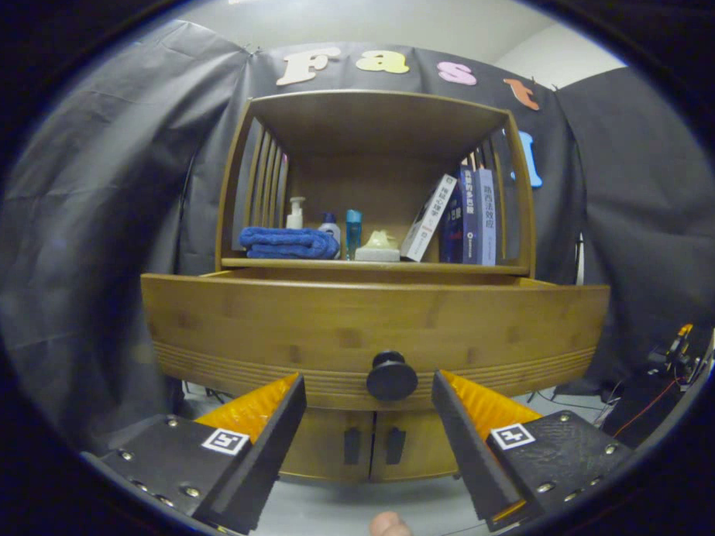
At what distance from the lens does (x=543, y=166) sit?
758 millimetres

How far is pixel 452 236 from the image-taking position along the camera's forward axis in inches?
23.62

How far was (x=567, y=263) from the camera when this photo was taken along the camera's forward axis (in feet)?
2.642

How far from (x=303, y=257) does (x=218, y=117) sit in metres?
0.853

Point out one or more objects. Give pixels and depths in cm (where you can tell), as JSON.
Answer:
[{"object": "drawer knob", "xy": [390, 375]}, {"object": "countertop", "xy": [302, 263], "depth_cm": 37.6}]

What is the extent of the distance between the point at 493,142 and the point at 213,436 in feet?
2.295

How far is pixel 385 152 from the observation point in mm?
680

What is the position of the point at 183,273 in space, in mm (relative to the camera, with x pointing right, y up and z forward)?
(-579, -10, 700)

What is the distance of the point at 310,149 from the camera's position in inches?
26.26

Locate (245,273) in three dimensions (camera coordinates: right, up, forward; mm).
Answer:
(-182, -7, 383)

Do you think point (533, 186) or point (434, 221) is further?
point (533, 186)

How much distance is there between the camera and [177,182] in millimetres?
651

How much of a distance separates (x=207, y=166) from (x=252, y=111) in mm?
444

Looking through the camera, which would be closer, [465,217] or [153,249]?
[465,217]

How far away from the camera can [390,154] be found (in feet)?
2.273

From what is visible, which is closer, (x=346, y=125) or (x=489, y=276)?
(x=489, y=276)

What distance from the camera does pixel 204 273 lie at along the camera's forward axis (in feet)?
2.329

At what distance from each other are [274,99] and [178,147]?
19.43 inches
